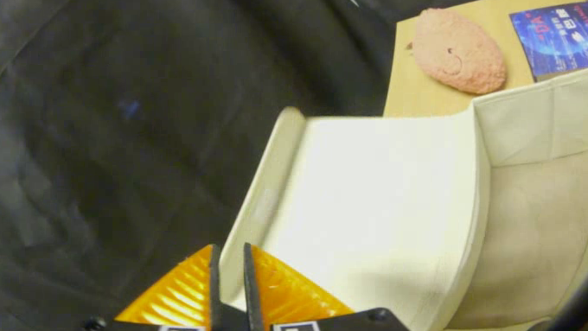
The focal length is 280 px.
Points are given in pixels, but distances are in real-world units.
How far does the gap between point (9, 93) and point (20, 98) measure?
0.03m

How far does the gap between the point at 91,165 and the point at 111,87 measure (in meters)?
0.15

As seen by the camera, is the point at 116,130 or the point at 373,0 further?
the point at 373,0

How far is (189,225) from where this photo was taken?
0.47m

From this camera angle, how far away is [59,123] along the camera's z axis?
12.59 inches

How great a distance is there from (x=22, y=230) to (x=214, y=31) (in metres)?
0.53

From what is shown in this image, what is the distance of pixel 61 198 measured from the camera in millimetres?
330

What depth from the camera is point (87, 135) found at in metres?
0.35

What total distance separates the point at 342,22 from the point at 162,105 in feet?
1.75

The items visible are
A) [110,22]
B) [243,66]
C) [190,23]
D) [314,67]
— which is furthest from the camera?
[314,67]

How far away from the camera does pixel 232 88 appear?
1.590ft

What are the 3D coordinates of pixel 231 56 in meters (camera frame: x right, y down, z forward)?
(-0.108, -0.228, 0.473)

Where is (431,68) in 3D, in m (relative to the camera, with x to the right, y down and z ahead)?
(0.246, -0.178, 0.424)

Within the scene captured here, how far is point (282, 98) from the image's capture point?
21.64 inches

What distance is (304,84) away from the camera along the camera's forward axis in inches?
23.58

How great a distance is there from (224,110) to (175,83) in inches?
4.03

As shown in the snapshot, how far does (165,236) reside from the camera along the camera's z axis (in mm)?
440

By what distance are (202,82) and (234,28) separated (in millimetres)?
142

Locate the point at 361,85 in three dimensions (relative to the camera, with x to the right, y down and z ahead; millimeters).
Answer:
(187, -238, 720)

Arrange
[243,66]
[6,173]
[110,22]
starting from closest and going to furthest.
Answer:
[6,173], [110,22], [243,66]

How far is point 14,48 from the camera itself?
245mm

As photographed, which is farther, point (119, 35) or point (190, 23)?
point (190, 23)

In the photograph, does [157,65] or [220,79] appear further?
[220,79]
